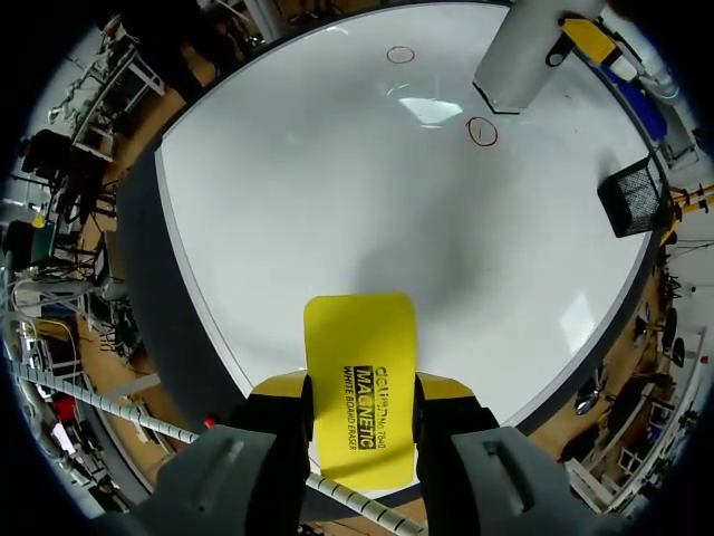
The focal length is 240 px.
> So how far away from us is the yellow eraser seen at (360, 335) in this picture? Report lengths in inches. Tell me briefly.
Maybe 3.7 inches.
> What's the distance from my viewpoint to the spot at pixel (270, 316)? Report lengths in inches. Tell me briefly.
Looks like 7.7 inches.
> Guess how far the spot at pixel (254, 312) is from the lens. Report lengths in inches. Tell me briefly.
Estimated at 7.8 inches.
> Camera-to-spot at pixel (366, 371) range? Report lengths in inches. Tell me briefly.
I'd say 3.5 inches.
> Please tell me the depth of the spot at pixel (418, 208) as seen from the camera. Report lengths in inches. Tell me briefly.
Looks like 7.5 inches.
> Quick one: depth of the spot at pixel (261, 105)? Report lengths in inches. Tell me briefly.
The spot at pixel (261, 105) sits about 8.3 inches away.
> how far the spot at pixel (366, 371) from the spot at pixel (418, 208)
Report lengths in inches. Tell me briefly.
Around 5.7 inches.
